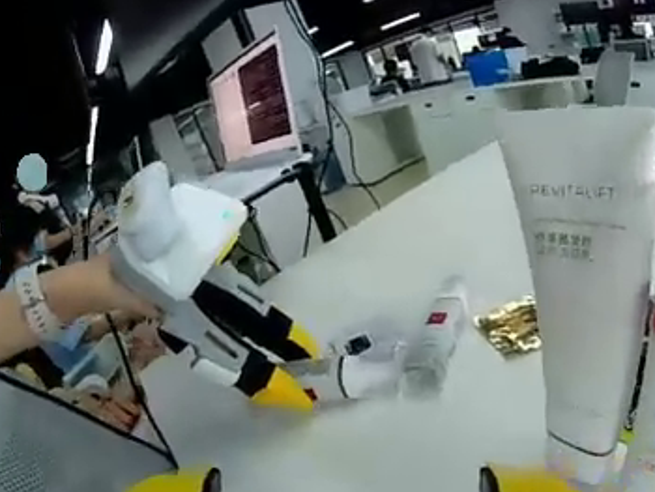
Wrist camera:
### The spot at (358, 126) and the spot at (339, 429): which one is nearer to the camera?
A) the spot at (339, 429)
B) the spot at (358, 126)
A) the spot at (339, 429)

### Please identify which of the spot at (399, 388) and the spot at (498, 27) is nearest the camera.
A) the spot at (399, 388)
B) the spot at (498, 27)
A) the spot at (399, 388)

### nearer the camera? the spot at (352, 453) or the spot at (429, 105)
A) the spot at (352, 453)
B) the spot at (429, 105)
A) the spot at (352, 453)

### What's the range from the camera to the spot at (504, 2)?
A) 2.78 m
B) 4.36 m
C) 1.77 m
B) 4.36 m

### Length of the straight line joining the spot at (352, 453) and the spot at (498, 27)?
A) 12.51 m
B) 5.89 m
B) 5.89 m

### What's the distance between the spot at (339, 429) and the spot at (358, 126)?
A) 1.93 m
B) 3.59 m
B) 3.59 m

